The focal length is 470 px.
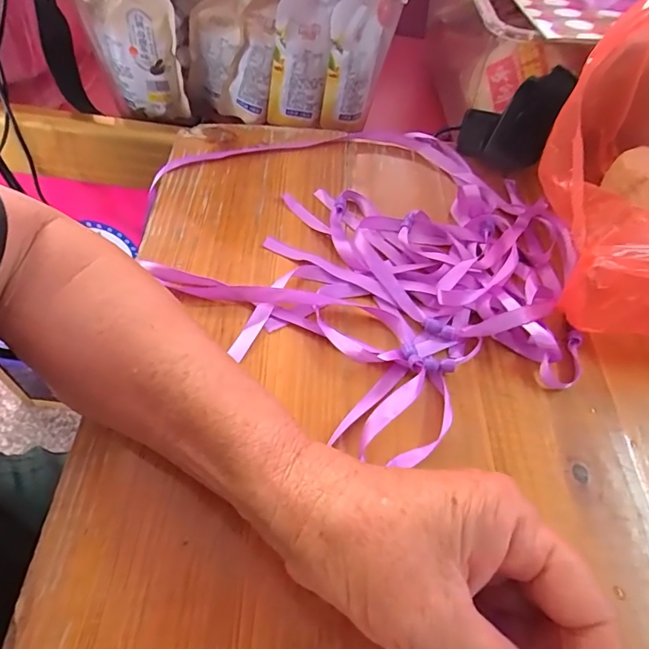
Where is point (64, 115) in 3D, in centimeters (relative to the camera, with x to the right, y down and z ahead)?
(-24.5, -19.7, 44.5)

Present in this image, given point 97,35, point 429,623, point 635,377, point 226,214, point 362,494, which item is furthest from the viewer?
point 97,35

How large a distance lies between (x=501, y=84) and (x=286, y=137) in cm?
20.5

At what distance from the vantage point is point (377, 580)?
142 millimetres

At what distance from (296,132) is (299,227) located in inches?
4.42

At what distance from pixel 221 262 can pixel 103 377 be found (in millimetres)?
124

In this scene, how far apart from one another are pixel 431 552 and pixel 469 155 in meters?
0.348

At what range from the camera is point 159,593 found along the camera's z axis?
0.210m

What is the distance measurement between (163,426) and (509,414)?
19.0 centimetres

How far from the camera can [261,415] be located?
0.189 m

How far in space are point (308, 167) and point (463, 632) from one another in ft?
1.088

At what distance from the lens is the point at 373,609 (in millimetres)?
143

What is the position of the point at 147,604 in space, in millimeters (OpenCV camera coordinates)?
(-77, 122, 206)

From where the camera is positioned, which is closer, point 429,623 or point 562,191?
point 429,623

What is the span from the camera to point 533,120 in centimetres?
36.8

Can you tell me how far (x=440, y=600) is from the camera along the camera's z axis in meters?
0.140

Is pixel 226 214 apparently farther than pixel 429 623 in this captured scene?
Yes

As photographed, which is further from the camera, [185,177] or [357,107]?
[357,107]

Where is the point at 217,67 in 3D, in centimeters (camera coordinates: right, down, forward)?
(-10.1, -24.2, 44.6)

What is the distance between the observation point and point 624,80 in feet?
1.033

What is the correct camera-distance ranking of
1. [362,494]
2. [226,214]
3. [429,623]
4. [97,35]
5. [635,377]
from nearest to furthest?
[429,623]
[362,494]
[635,377]
[226,214]
[97,35]

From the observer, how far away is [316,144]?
1.306ft

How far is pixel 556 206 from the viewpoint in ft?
1.038
